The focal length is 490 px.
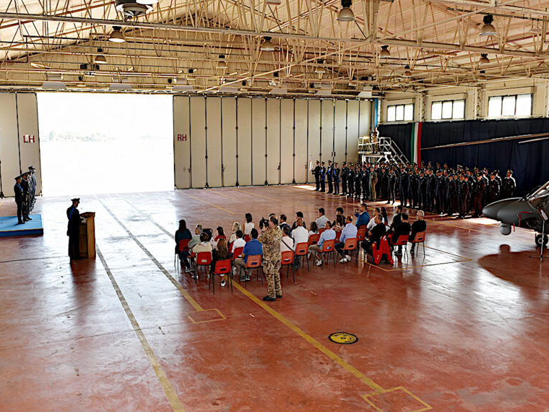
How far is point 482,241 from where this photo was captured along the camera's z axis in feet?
49.7

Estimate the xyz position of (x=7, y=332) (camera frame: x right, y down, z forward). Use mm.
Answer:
(-4311, 2036, 7956)

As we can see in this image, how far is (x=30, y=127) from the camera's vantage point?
90.9 feet

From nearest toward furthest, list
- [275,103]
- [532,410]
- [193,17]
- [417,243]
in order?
[532,410]
[417,243]
[193,17]
[275,103]

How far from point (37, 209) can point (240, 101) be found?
572 inches

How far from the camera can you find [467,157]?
27.3m

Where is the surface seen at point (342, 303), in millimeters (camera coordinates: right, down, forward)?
(1288, 1866, 9381)

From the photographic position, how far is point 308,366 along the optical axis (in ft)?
22.3

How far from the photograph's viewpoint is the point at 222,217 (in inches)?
759

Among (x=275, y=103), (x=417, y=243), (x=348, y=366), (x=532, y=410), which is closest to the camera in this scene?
(x=532, y=410)

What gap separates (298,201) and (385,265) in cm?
1249

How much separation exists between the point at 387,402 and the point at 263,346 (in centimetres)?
221

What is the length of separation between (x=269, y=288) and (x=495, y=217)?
29.6ft

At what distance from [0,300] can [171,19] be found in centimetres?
1997

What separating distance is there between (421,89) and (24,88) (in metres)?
22.8

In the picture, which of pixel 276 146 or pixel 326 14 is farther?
pixel 276 146

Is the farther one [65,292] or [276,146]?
[276,146]

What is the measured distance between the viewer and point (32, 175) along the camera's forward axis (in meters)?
22.5

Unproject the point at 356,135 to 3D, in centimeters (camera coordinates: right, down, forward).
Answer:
(588, -505, 3530)

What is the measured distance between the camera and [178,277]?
11.2m

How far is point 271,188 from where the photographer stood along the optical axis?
3156 cm

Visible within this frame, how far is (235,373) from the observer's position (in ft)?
21.6

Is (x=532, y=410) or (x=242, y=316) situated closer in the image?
(x=532, y=410)
